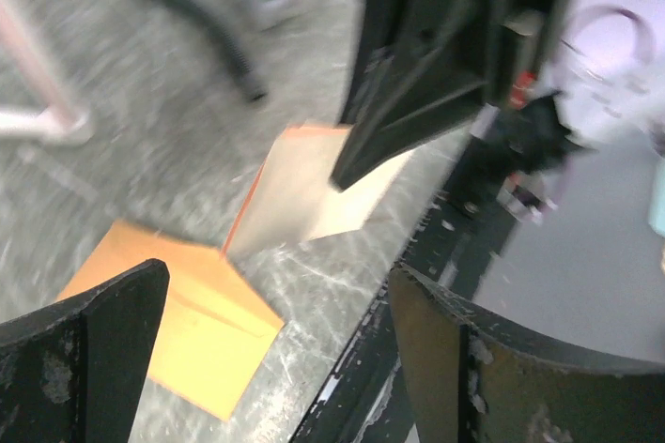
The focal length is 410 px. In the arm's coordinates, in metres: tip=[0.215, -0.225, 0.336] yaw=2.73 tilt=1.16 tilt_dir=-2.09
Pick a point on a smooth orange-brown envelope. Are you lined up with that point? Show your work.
Smooth orange-brown envelope: pixel (220, 326)
Spot straight below the gripper: (215, 305)
Error right in the image ≈ 0.007 m
Error up in the image ≈ -0.022 m
Image right, in the arm's axes = (cos(yaw), sin(yaw)) = (cos(2.73), sin(2.73)) = (-0.916, 0.400)
Image up, in the arm's axes = (-sin(yaw), cos(yaw)) = (-0.400, -0.916)
Move = error right · image right + error up · image up = 0.007 · (-0.916, 0.400) + (-0.022) · (-0.400, -0.916) = (0.002, 0.023) m
New position = tip + move = (0.215, -0.225) + (0.002, 0.023) = (0.217, -0.202) m
Length of the move = √(0.002² + 0.023²) = 0.023 m
Lined up (within 0.02 m)? 0.023 ≥ 0.02, so no
